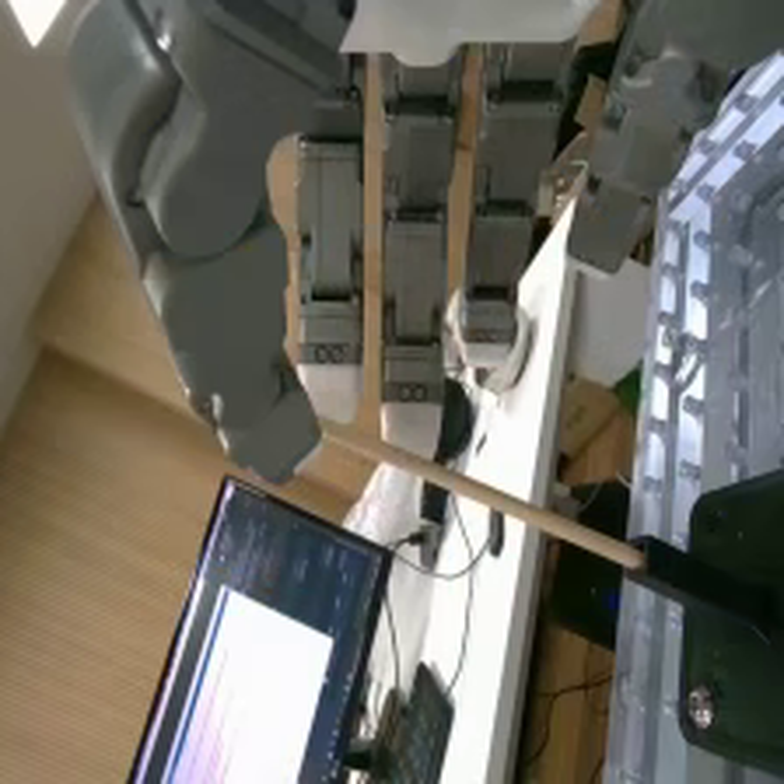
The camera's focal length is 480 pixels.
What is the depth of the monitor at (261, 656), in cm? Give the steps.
Actual span ≈ 31.7 cm
Endpoints: (179, 630), (360, 687)
Apparent span = √((360 − 179)² + (687 − 630)²) = 190 px
Depth = focal length × actual span / apparent span = 480 × 31.7 / 190 = 80.1 cm
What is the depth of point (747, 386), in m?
0.206
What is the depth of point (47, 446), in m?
2.401
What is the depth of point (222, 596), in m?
0.826
